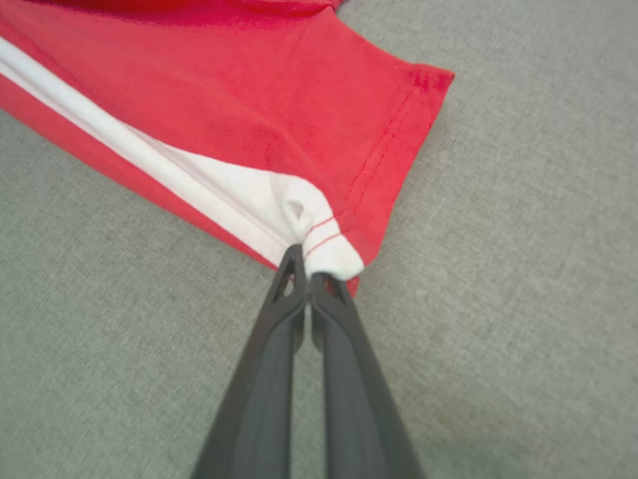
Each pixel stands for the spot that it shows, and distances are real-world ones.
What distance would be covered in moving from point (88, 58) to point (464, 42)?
0.723 ft

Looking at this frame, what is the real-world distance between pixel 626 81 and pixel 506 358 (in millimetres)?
175

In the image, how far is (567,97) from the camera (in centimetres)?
17.5

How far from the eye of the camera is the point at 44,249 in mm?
173

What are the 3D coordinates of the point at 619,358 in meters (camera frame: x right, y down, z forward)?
(0.124, 0.049, 0.132)

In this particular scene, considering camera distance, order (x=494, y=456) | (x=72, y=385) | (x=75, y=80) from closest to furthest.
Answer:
(x=494, y=456)
(x=72, y=385)
(x=75, y=80)

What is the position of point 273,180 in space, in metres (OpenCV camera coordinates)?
(-0.021, -0.027, 0.150)

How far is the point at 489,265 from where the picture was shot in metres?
0.147

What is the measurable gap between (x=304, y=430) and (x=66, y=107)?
198 millimetres

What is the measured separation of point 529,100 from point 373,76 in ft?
0.279

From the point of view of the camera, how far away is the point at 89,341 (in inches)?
6.14

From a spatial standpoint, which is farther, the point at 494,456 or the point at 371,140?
the point at 371,140

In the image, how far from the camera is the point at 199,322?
151 mm

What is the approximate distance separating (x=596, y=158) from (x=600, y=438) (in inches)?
5.02

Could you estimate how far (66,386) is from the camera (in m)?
0.152

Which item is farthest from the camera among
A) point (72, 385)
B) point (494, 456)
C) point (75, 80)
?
point (75, 80)

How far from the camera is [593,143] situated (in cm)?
16.4

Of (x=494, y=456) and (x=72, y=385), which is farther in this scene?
(x=72, y=385)

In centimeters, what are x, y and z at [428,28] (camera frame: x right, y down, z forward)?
(6.8, -13.1, 19.9)

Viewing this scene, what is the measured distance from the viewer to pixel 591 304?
139mm

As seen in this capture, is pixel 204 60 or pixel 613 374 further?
pixel 204 60

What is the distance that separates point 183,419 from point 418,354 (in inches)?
4.19

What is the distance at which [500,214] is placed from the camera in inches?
6.06
